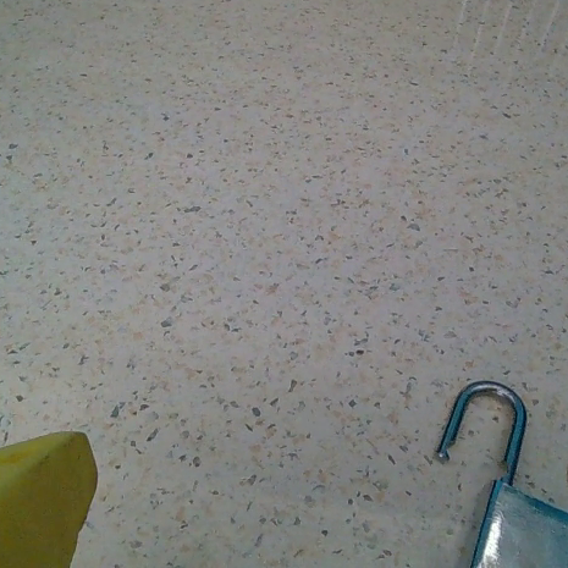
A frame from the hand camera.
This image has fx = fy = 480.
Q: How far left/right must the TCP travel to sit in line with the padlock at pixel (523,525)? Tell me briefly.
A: From here, 5.9 centimeters right.
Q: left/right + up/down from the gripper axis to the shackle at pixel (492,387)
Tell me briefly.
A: Shift 5.9 centimeters right and 3.7 centimeters down.
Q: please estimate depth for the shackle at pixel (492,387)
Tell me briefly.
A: I'd estimate 16.9 centimeters.
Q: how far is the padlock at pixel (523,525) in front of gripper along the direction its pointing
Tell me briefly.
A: Around 2.8 centimeters to go.
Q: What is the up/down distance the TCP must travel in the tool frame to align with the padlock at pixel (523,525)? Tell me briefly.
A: Moving 5.8 centimeters down aligns it.
